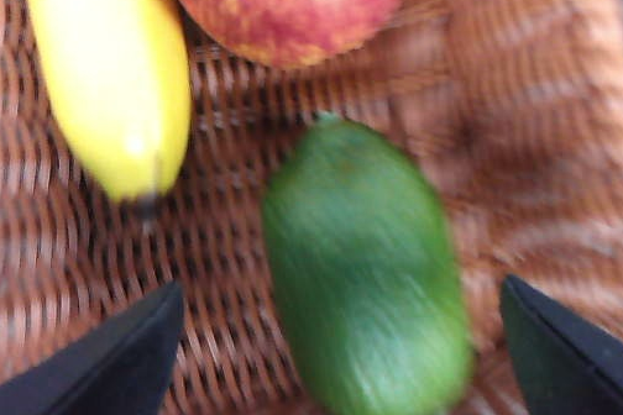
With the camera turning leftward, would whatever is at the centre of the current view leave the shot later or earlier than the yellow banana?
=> earlier
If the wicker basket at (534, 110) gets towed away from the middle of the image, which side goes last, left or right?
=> left
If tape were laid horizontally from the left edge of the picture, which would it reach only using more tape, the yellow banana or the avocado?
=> the avocado
